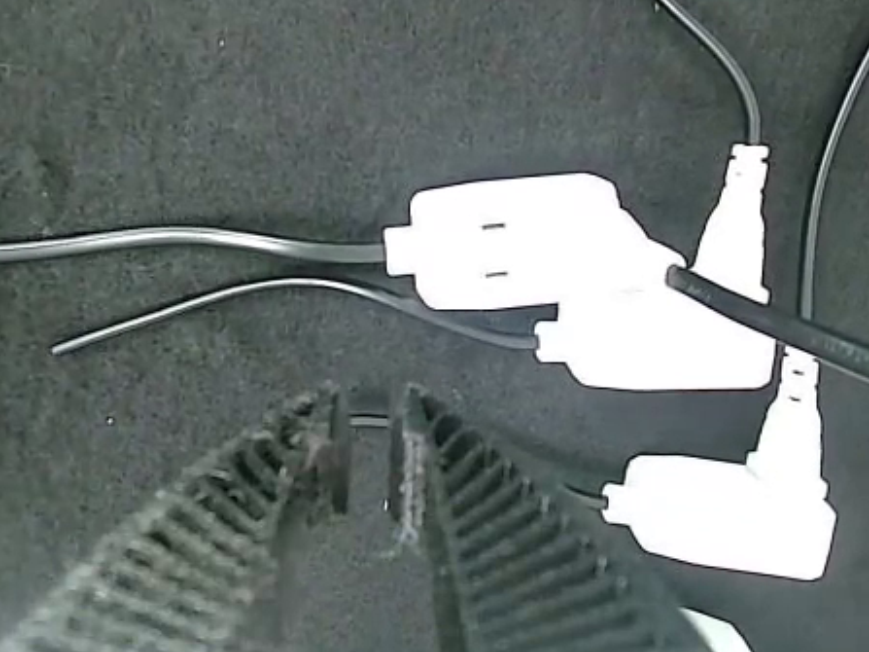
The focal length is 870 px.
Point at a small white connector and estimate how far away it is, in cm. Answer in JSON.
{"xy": [531, 240], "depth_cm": 21.9}
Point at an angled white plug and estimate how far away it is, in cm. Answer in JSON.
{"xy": [640, 337], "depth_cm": 22.7}
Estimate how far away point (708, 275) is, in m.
0.237
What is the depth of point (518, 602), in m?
0.092
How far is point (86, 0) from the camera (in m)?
0.221
